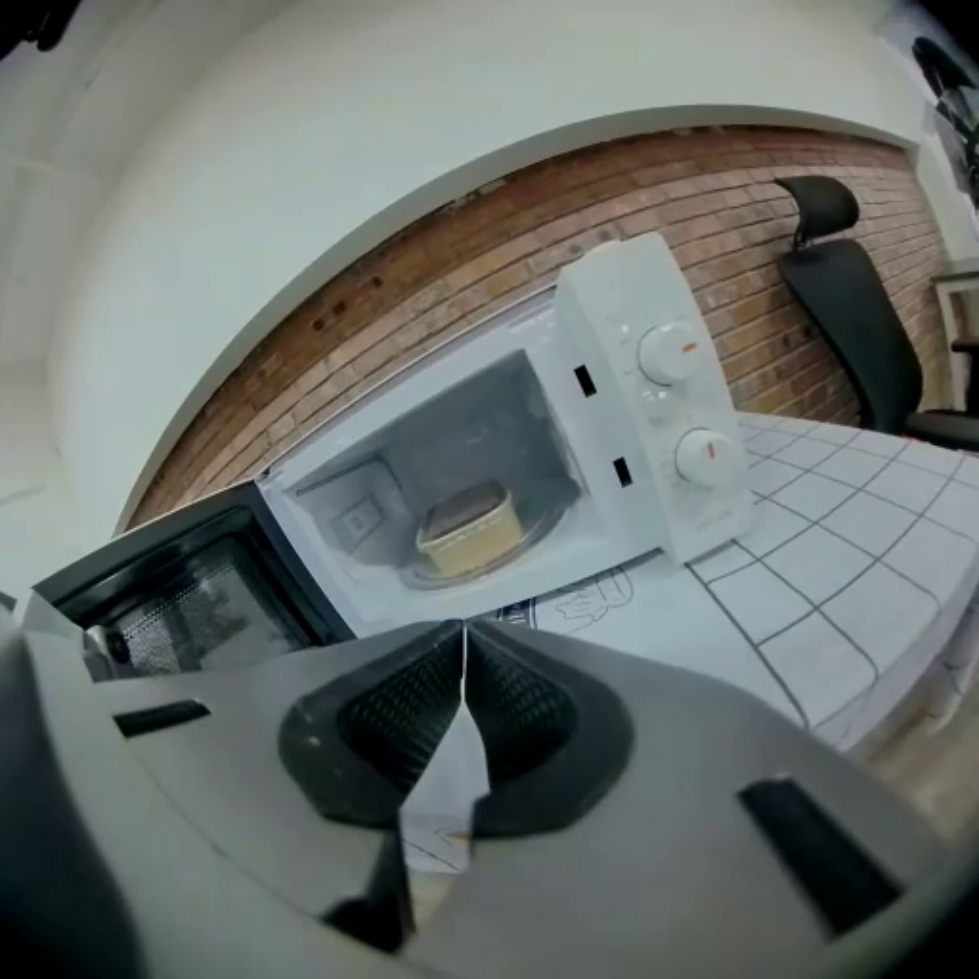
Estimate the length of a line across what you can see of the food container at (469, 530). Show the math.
Physical size ~ 10.8 cm
Edges: (424, 556), (514, 510)
Apparent size = sqrt((514 - 424)**2 + (556 - 510)**2) = 101 px
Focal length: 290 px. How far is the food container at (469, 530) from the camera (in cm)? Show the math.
Depth = focal length * physical size / apparent size = 290 * 10.8 / 101 = 31.0 cm
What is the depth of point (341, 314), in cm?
65.8
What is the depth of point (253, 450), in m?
0.825
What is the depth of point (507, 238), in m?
0.545
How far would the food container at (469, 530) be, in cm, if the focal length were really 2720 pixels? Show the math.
Depth = focal length * physical size / apparent size = 2720 * 10.8 / 101 = 290.9 cm
